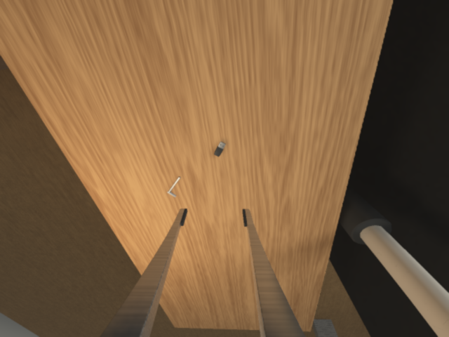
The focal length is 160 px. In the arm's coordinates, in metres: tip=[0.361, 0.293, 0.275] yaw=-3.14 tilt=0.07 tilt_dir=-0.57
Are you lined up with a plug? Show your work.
Plug: at (219, 149)
Going straight down, the gripper lands at: (225, 145)
Gap right in the image ≈ -0.012 m
Gap up in the image ≈ -0.005 m
Image right, in the arm's axes = (cos(yaw), sin(yaw)) = (cos(-3.14), sin(-3.14)) = (-1.000, -0.002)
Image up, in the arm's axes = (-sin(yaw), cos(yaw)) = (0.002, -1.000)
Move = gap right * image right + gap up * image up = -0.012 * (-1.000, -0.002) + (-0.005) * (0.002, -1.000) = (0.012, 0.005) m
Goal = tip + move = (0.361, 0.293) + (0.012, 0.005) = (0.373, 0.298) m
Length of the move = sqrt(0.012^2 + 0.005^2) = 0.013 m
Lined up (within 0.02 m)? 0.013 < 0.02, so yes
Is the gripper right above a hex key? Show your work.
Hex key: at (172, 186)
Going straight down, the gripper lands at: (225, 145)
Gap right in the image ≈ -0.126 m
Gap up in the image ≈ -0.105 m
Image right, in the arm's axes = (cos(yaw), sin(yaw)) = (cos(-3.14), sin(-3.14)) = (-1.000, -0.002)
Image up, in the arm's axes = (-sin(yaw), cos(yaw)) = (0.002, -1.000)
Move = gap right * image right + gap up * image up = -0.126 * (-1.000, -0.002) + (-0.105) * (0.002, -1.000) = (0.126, 0.105) m
Goal = tip + move = (0.361, 0.293) + (0.126, 0.105) = (0.487, 0.398) m
Length of the move = sqrt(0.126^2 + 0.105^2) = 0.164 m
Lined up (within 0.02 m)? 0.164 >= 0.02, so no
